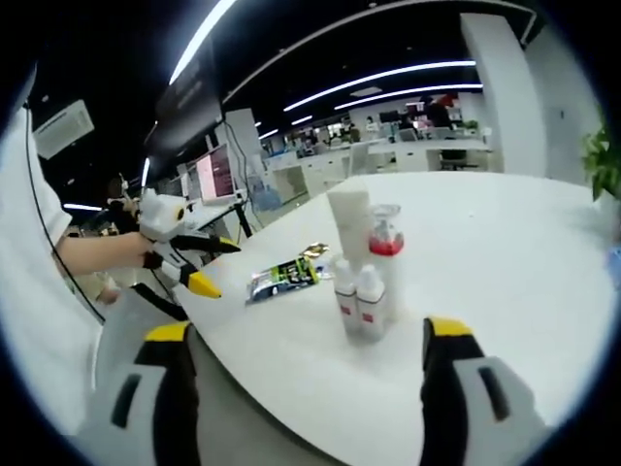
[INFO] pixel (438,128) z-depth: 2835 millimeters
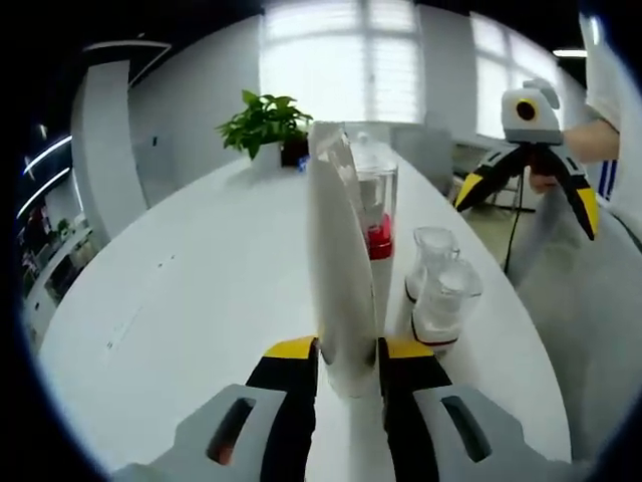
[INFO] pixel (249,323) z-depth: 216 millimeters
